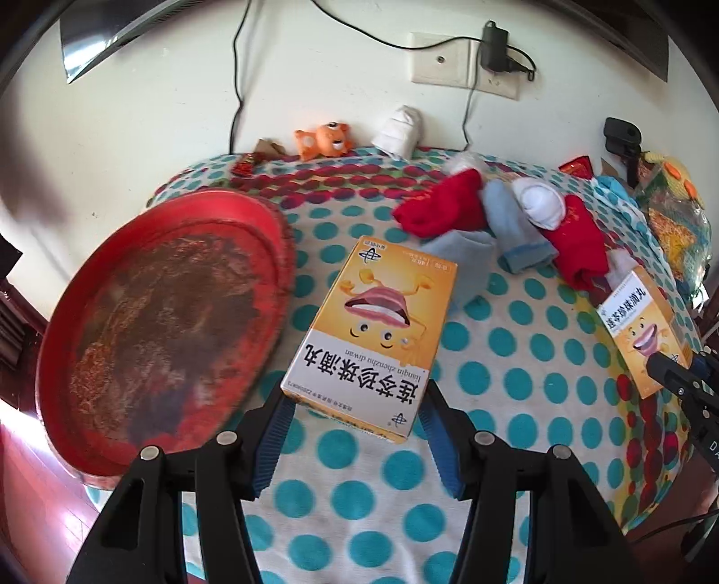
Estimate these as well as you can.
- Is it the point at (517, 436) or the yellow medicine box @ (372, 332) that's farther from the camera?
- the point at (517, 436)
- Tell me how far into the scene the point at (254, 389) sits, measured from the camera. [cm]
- 17.4 centimeters
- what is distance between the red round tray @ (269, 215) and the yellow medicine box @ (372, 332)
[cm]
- 17.4 centimeters
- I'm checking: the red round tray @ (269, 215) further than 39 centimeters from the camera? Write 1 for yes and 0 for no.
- 0
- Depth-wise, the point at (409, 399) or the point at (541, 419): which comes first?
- the point at (409, 399)
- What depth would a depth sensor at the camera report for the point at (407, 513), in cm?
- 12.3 centimeters
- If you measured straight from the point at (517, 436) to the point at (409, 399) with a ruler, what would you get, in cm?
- 11.0 centimeters
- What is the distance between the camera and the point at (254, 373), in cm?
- 14.0 centimeters
